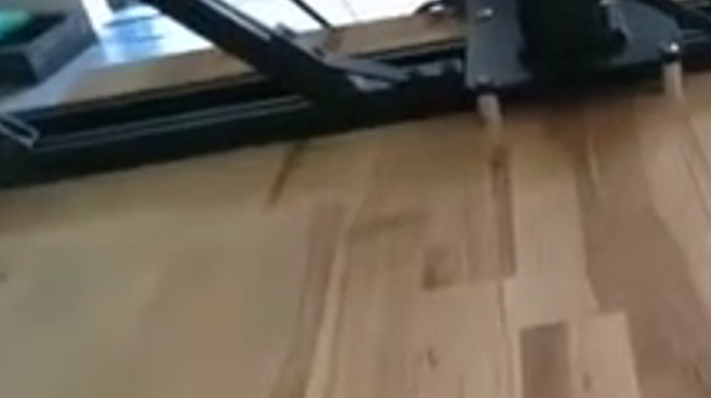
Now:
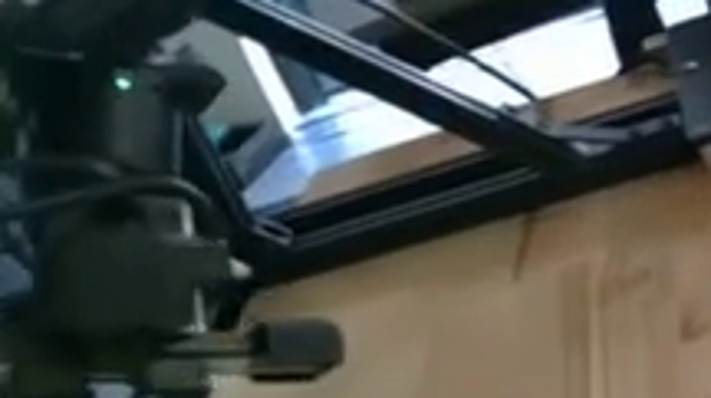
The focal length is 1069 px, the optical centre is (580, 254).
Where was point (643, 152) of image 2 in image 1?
[420, 95]
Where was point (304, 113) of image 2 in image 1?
[116, 10]
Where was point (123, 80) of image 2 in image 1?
moved
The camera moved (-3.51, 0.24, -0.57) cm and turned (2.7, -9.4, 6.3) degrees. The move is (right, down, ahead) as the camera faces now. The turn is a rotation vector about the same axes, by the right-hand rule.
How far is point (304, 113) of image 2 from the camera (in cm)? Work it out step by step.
Same point in image 1: (116, 10)
Lens distortion: small
Corrected for the turn = (116, 10) rotated by (-2.7, 9.4, -6.3) degrees = (296, 114)
Parallax in x = 296 - 304 = -8 px, too small to triangulate
Depth ≈ 363.2 cm
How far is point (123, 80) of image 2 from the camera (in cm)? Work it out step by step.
Same point in image 1: it moved, so can't triangulate
Depth ≈ 42.5 cm
